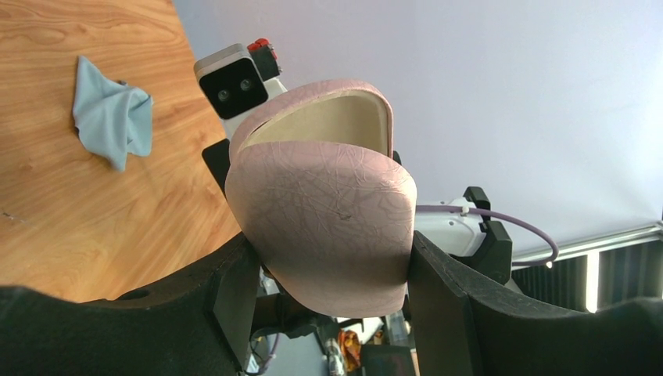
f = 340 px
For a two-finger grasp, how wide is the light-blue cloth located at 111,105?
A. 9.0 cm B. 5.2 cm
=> A
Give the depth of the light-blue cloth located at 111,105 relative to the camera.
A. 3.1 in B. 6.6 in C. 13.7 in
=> C
